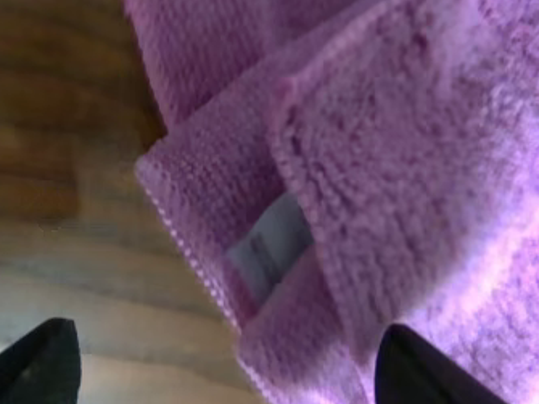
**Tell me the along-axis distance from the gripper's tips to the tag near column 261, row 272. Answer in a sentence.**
To be level with the tag near column 261, row 272, the gripper must still advance 1.8 centimeters.

